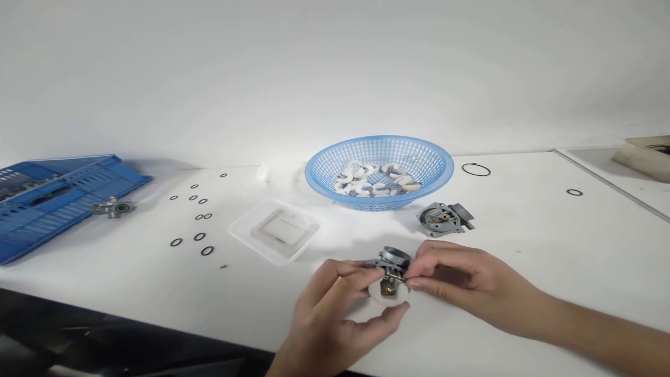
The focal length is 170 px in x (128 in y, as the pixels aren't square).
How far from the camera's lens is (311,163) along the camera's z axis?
0.38 metres

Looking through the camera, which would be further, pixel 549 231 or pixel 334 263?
pixel 549 231

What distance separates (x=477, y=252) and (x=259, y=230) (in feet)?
1.20

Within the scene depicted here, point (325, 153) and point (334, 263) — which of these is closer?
point (334, 263)

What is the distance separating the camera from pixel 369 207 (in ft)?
1.06

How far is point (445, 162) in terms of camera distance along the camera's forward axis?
0.31 m

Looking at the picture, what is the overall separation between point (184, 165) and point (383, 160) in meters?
0.82

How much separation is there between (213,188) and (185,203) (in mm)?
85

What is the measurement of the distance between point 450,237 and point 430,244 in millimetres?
97

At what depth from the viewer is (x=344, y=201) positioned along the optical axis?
28.8 centimetres

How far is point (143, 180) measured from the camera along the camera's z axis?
65.3 cm

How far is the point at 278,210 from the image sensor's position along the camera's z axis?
40.8 centimetres

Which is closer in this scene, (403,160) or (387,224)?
(387,224)

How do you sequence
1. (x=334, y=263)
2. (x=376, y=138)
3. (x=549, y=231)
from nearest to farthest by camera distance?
(x=334, y=263), (x=549, y=231), (x=376, y=138)

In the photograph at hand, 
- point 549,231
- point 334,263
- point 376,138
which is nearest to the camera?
point 334,263

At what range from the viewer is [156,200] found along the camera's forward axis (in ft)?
1.82

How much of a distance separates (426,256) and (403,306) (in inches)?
2.86

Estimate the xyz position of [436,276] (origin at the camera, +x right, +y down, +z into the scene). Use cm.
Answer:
(14.0, 16.1, 24.0)

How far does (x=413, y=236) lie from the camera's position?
0.985ft

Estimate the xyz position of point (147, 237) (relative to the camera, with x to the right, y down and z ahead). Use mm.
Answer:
(-448, 154, 425)

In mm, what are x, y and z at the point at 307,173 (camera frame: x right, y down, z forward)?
(-55, -41, 355)

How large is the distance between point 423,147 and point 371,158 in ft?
0.45

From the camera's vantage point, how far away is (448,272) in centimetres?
24.1
